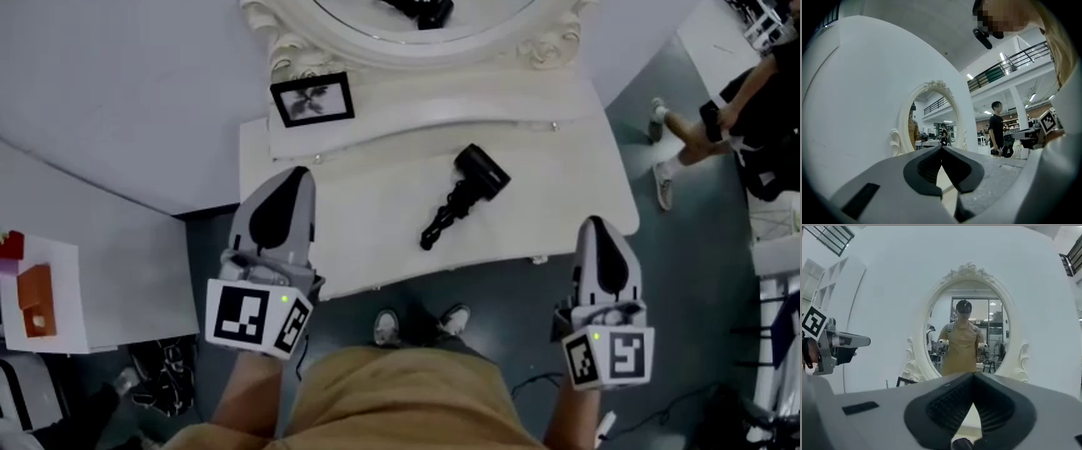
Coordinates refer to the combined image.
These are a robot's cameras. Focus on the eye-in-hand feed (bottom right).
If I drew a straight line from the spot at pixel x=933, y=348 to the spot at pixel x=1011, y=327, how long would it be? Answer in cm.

Looks like 42.7 centimetres.

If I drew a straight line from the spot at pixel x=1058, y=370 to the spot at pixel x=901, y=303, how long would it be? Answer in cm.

Looks like 96.8 centimetres.

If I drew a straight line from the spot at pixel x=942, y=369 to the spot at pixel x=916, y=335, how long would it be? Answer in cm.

Looks like 23.0 centimetres.

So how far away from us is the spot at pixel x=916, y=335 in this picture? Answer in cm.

It's 61.1 centimetres away.

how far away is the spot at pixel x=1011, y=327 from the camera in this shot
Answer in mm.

Depth: 441 millimetres.

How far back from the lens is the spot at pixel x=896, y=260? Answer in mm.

The spot at pixel x=896, y=260 sits about 774 millimetres away.

